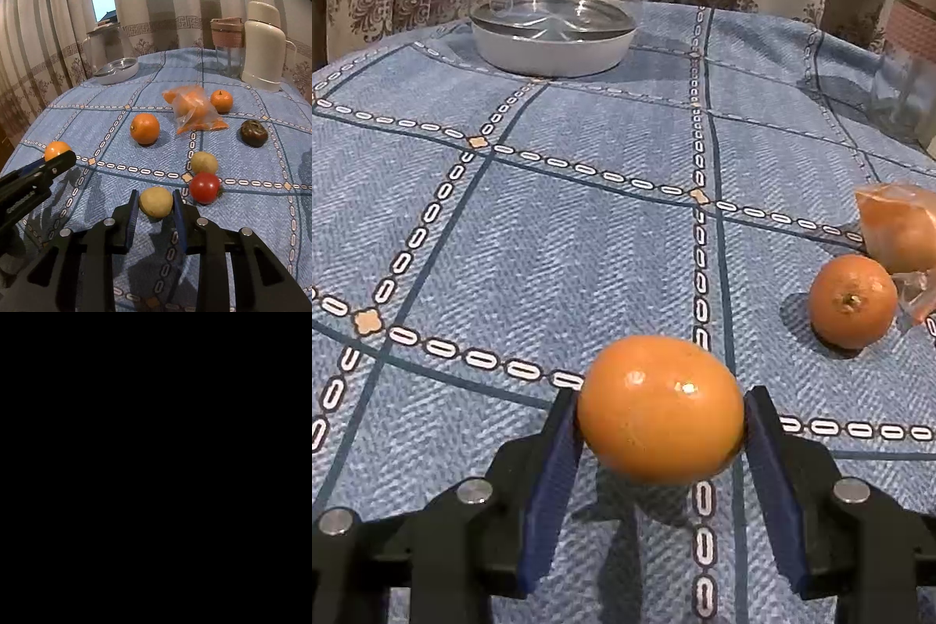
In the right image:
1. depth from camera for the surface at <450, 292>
From the lens, the surface at <450, 292> is about 0.182 m away.
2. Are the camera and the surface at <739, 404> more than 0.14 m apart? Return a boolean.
False
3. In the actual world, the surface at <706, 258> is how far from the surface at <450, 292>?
The vector from the surface at <706, 258> to the surface at <450, 292> has a length of 0.116 m.
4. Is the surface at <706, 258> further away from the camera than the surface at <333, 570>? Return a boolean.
True
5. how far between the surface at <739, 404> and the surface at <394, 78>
The segment joining the surface at <739, 404> and the surface at <394, 78> has a length of 0.314 m.
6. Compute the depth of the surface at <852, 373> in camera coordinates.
The camera sees the surface at <852, 373> at a depth of 0.187 m.
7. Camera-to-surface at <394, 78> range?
The z-distance from the camera to the surface at <394, 78> is 0.282 m.
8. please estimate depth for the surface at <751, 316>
The distance between the lens and the surface at <751, 316> is 0.201 m.
